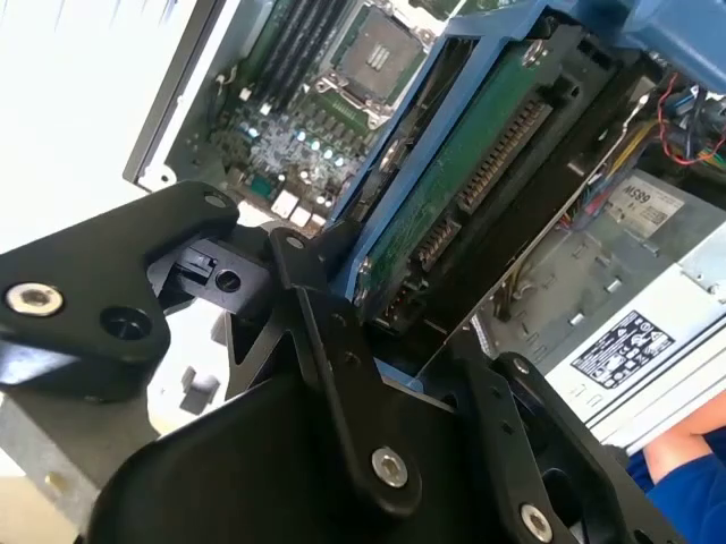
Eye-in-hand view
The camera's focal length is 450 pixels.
Comparing the disk near (454, 194) with point (702, 515), the object at greater depth is point (702, 515).
Comparing the blue sleeve near (681, 476) with point (683, 382), the object at greater depth is the blue sleeve near (681, 476).
Comparing point (632, 258) with point (271, 236), the object at greater depth is point (632, 258).
